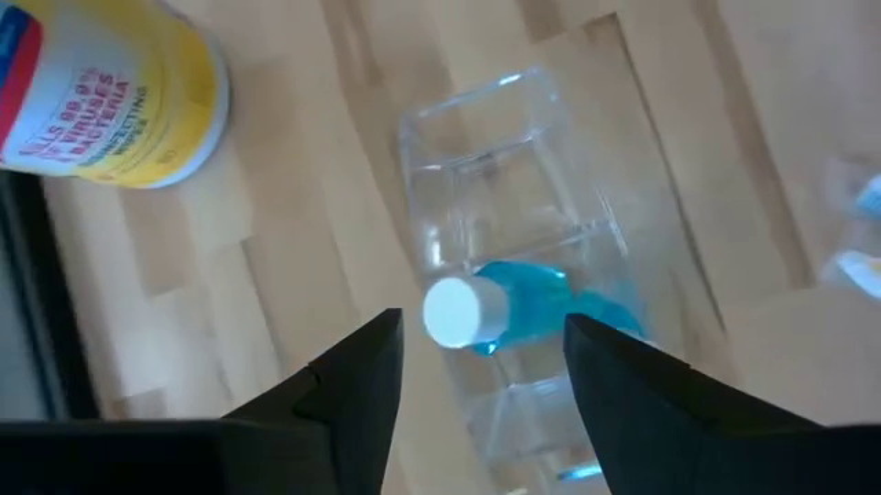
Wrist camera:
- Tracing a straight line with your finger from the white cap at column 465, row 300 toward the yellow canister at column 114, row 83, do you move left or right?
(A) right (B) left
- (B) left
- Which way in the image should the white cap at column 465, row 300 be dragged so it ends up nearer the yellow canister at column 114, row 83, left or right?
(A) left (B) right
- (A) left
